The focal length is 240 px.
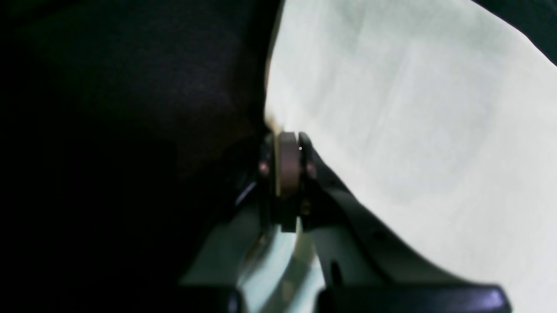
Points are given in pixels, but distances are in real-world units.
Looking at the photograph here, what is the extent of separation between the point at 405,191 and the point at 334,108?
0.215 feet

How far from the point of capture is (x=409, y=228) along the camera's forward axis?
14.3 cm

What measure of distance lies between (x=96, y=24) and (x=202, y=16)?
0.160 ft

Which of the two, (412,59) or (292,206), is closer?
(292,206)

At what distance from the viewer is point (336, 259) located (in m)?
0.077

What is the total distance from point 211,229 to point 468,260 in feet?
0.523

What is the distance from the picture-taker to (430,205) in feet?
0.467

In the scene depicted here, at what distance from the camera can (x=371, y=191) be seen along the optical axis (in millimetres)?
139

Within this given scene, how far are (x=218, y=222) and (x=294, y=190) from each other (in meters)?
0.038

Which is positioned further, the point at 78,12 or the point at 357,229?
the point at 78,12

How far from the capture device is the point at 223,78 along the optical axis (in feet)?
0.378

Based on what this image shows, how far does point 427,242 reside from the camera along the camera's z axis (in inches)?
5.64

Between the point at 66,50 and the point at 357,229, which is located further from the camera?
the point at 66,50

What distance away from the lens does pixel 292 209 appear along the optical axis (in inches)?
3.95

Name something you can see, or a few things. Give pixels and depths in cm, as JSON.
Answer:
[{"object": "fabric", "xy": [414, 130], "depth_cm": 13.9}]

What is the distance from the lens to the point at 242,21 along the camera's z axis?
116 mm

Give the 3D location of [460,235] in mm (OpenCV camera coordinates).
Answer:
(108, 46, 143)

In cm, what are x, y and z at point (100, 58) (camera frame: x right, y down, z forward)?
(-8.5, -4.7, 10.9)
